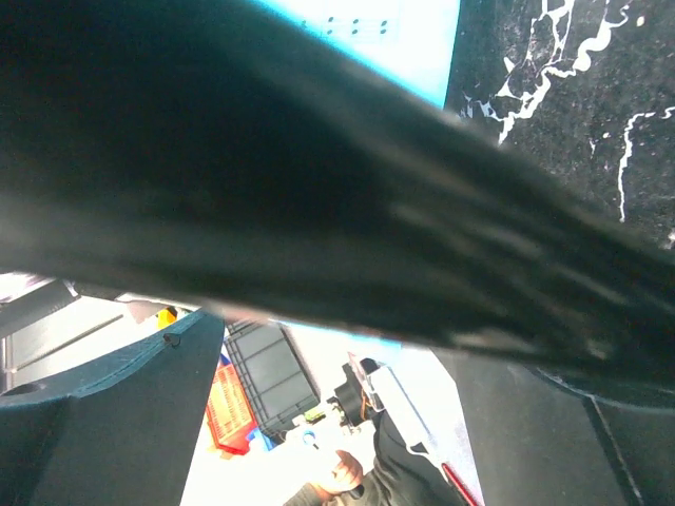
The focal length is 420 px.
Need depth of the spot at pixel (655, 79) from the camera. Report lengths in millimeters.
92mm

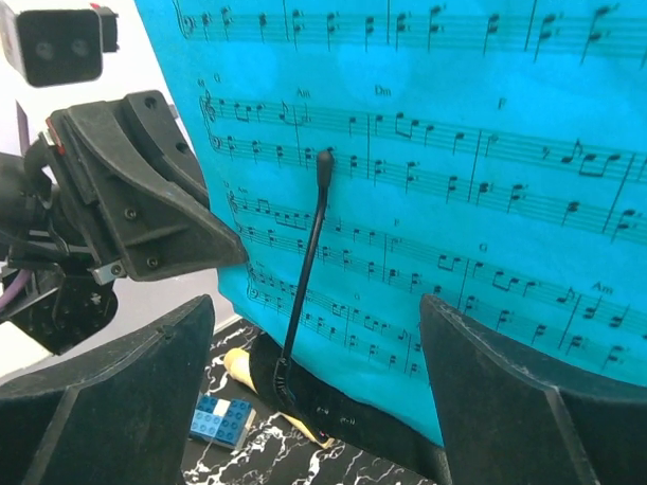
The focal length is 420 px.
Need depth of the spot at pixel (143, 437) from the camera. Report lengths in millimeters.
90mm

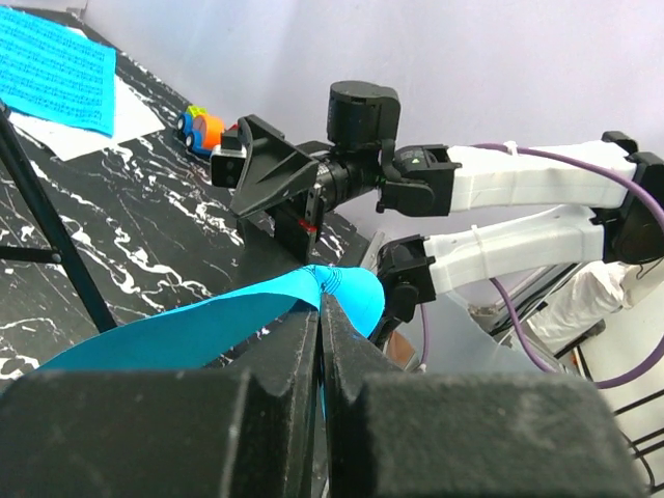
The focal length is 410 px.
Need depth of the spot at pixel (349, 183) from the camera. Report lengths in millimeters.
420mm

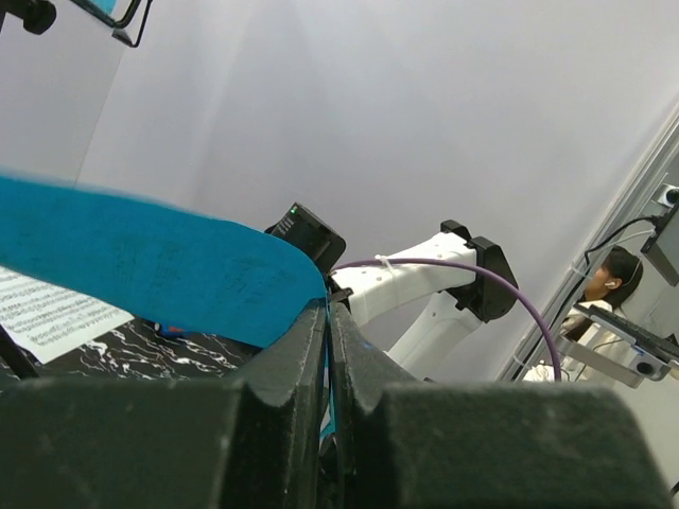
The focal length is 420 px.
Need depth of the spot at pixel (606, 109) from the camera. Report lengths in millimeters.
724mm

